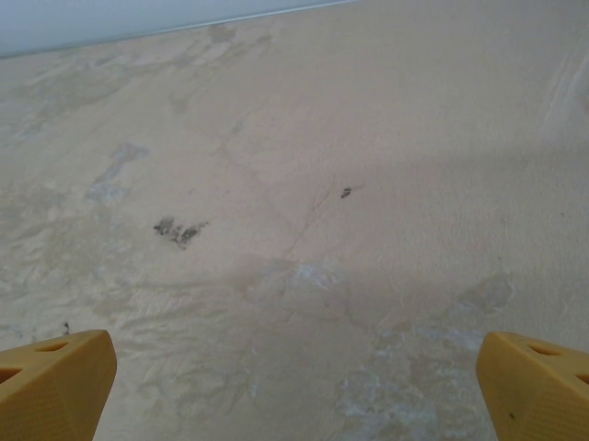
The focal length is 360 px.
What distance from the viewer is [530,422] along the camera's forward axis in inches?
2.93

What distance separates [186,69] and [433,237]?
0.266m

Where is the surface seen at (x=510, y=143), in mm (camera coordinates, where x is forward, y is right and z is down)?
(209, 126, -43)

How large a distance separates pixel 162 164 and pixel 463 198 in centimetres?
19.1

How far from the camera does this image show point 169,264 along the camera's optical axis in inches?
7.68

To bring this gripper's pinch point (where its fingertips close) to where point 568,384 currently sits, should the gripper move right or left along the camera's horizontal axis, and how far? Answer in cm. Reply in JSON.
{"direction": "right", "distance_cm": 4.9}

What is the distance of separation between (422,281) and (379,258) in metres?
0.023

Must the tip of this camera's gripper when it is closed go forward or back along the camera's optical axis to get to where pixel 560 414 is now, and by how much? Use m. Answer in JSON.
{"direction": "back", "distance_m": 0.028}

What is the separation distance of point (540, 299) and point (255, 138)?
0.186 m

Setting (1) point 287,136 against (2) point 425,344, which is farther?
(1) point 287,136

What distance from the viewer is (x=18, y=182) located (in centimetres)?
26.4

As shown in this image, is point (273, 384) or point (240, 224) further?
point (240, 224)

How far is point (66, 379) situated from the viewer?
0.077m

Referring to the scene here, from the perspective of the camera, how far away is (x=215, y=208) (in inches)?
8.47

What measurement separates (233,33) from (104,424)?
1.118 ft

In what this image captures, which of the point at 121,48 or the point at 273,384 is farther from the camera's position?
the point at 121,48

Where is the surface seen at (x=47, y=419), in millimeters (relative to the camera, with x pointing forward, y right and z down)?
(71, -49, 40)

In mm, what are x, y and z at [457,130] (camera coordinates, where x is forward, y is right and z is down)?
(222, 102, -54)

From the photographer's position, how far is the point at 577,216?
0.567 ft

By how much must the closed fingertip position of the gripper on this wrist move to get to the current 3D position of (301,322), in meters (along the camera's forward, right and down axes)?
(0.069, 0.003, 0.013)

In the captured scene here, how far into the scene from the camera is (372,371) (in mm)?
146

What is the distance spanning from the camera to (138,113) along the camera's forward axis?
0.294m

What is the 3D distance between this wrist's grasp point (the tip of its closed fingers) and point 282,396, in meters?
0.064

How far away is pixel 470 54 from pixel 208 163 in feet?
0.689

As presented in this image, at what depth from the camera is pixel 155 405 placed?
15.1 cm

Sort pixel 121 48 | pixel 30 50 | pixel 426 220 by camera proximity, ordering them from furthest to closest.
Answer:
pixel 30 50
pixel 121 48
pixel 426 220

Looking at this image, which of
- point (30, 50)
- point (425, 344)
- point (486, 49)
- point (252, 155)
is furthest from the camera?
point (30, 50)
